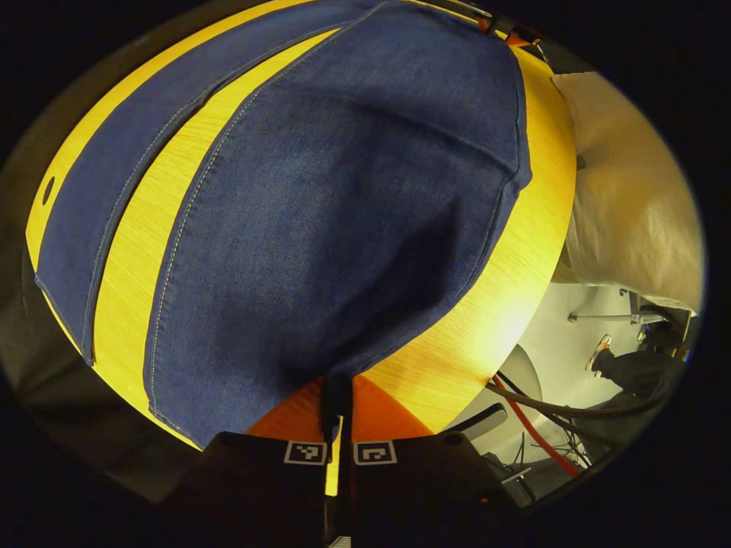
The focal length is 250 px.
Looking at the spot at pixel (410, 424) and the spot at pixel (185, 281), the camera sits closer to the spot at pixel (410, 424).
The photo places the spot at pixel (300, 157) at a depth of 128 millimeters.
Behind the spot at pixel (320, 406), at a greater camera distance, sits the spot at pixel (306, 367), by 35 millimeters.
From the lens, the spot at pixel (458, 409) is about 145 millimeters away.
